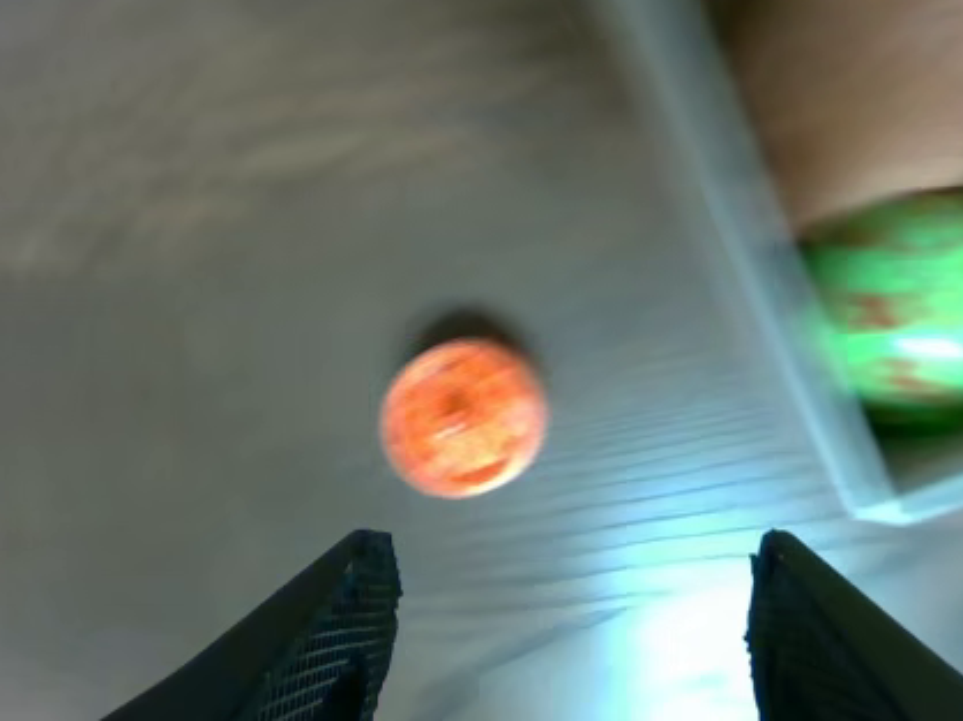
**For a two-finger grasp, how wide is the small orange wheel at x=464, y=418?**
5.7 cm

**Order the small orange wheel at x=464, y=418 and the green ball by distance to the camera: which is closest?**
The green ball

